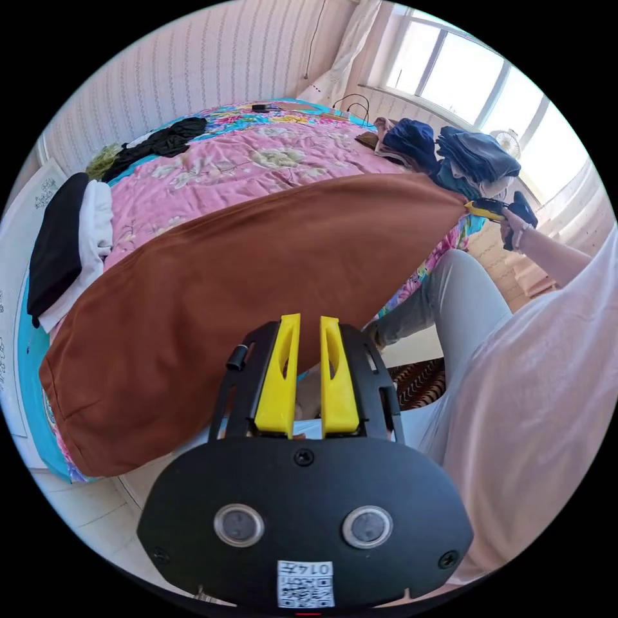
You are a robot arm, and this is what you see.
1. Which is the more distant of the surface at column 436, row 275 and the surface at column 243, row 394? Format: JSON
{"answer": "surface at column 436, row 275"}
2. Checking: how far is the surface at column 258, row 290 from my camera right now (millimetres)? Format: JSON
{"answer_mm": 252}
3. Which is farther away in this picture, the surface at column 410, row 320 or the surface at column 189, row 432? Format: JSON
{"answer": "surface at column 410, row 320"}
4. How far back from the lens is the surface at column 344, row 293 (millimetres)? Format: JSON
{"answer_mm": 275}
